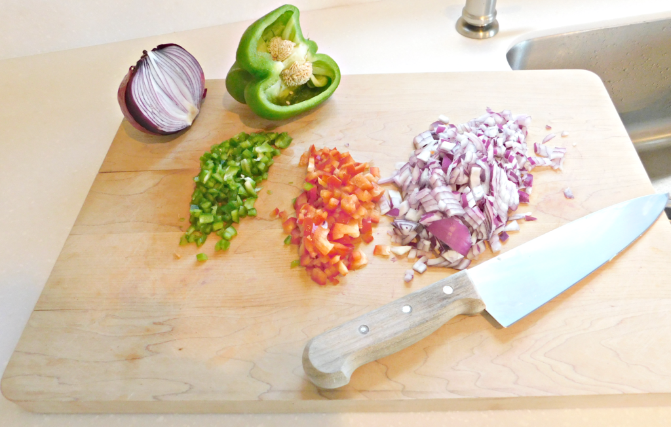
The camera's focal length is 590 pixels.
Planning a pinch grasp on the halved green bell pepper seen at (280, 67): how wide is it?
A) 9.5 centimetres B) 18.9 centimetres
A) 9.5 centimetres
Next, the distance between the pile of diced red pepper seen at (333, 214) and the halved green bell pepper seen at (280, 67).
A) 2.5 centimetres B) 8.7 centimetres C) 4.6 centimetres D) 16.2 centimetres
D) 16.2 centimetres
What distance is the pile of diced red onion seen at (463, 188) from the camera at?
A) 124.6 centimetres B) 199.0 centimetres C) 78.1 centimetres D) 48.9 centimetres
D) 48.9 centimetres
